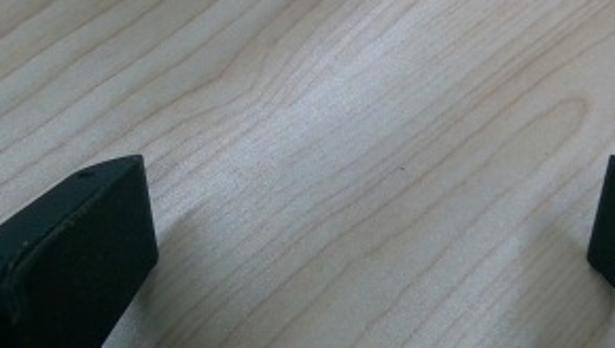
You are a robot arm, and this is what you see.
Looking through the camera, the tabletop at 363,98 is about 12.3 cm away.
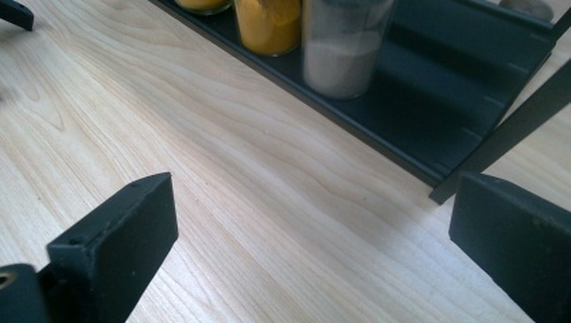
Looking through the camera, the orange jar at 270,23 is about 24.0 cm away.
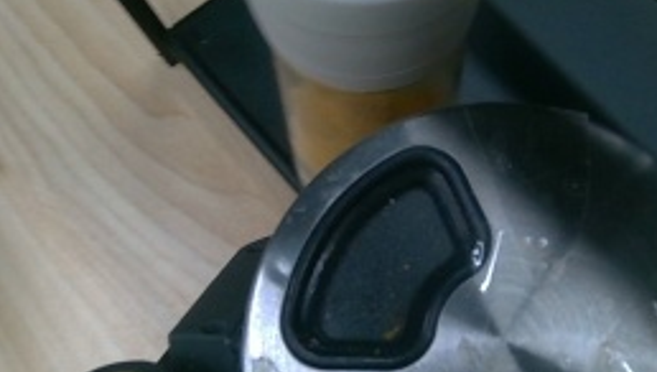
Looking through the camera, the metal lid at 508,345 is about 6.3 cm away.
